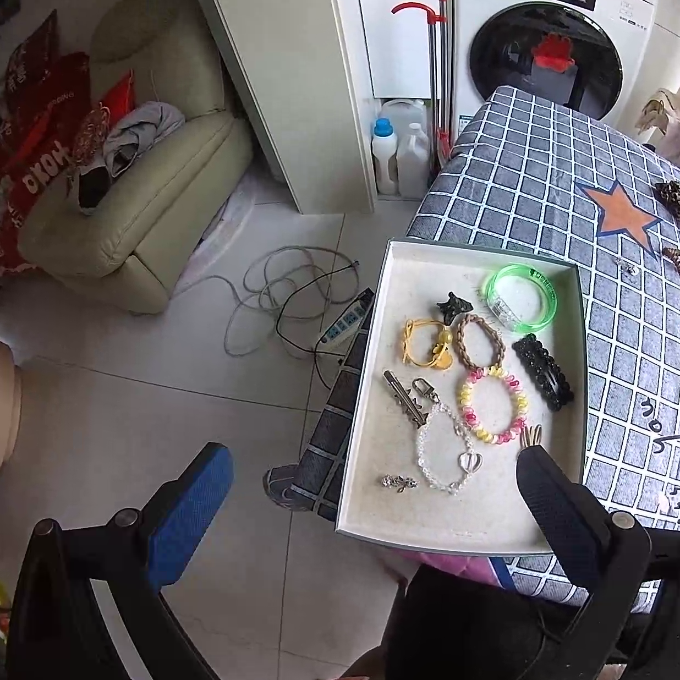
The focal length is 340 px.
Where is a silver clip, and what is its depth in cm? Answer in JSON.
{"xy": [419, 418], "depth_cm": 31.0}
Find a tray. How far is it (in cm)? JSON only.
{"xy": [486, 520], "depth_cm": 27.7}
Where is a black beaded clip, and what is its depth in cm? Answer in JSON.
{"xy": [548, 376], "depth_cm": 30.8}
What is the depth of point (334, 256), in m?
1.084
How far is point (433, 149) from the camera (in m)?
0.980
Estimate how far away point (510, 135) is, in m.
0.454
